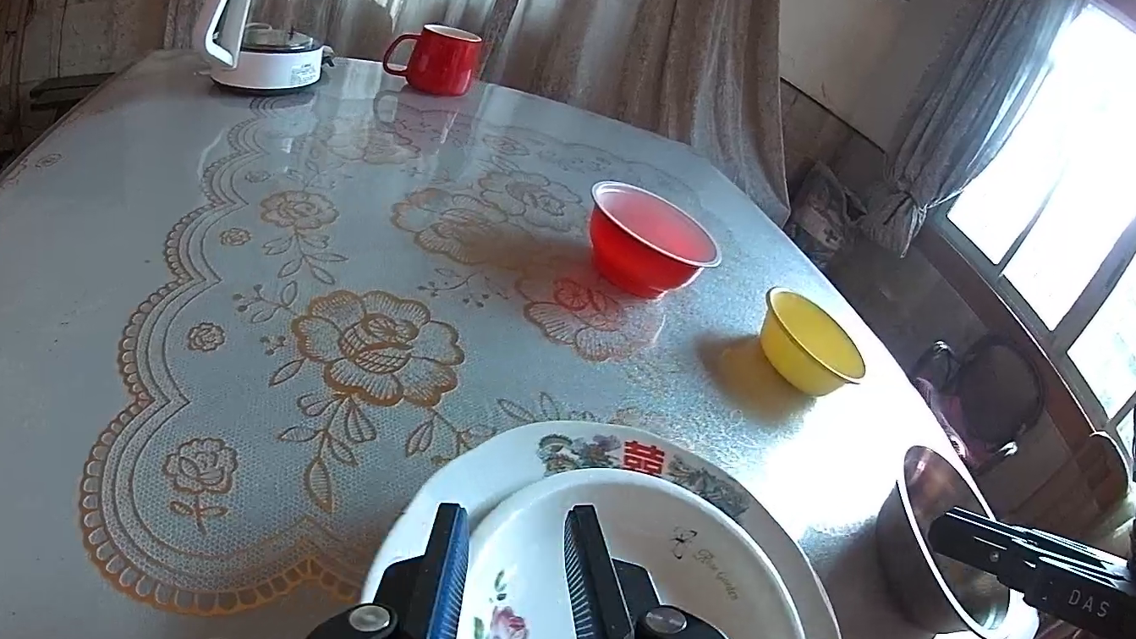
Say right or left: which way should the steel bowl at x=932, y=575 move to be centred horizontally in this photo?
left
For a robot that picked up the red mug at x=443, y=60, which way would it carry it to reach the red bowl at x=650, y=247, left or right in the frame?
right
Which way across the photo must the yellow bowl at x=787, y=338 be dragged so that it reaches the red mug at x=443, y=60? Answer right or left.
left
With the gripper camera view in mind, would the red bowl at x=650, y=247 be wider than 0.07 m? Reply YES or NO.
YES
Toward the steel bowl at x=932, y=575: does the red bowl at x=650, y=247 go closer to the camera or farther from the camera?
closer
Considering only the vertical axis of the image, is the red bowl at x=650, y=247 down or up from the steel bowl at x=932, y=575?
up
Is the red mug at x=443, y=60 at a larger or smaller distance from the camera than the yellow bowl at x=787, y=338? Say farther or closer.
farther
